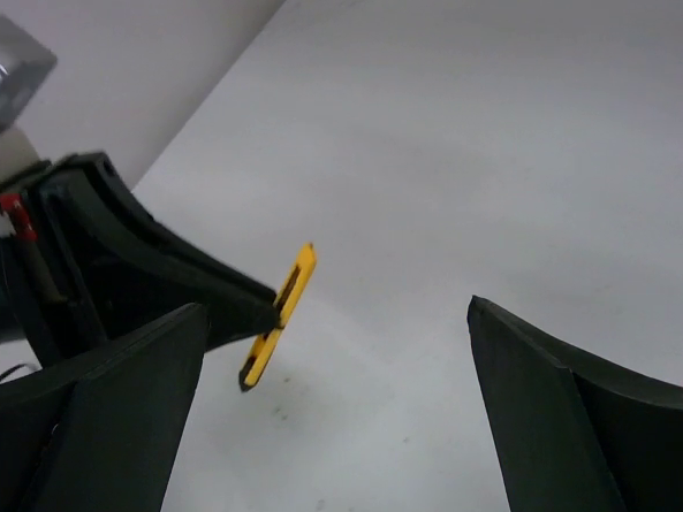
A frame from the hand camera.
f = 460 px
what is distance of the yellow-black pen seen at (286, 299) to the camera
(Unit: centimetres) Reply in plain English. Seen from the camera, the yellow-black pen seen at (286, 299) lies at a depth of 25 cm.
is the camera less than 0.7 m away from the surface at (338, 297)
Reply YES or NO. YES
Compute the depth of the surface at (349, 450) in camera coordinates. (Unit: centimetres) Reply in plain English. Relative to the camera, the surface at (349, 450) sits at a depth of 35 cm.
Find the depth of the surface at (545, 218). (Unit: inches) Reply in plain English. The camera sees the surface at (545, 218) at a depth of 14 in.
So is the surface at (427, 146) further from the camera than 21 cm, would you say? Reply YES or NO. YES
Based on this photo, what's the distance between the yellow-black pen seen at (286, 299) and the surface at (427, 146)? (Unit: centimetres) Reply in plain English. A string stretched from the yellow-black pen seen at (286, 299) to the surface at (427, 146) would measure 27 cm.
